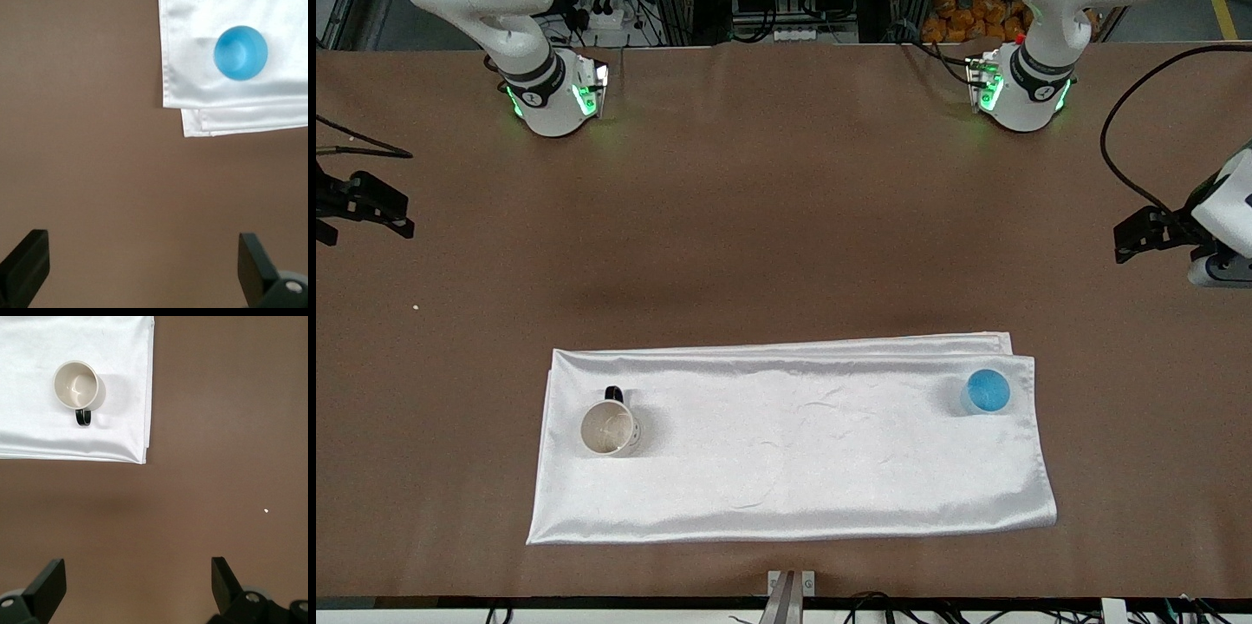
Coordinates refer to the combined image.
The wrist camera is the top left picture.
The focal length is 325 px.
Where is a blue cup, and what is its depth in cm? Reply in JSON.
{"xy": [240, 52], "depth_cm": 48.0}
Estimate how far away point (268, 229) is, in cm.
58.1
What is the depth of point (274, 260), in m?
0.591
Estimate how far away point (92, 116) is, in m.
0.552
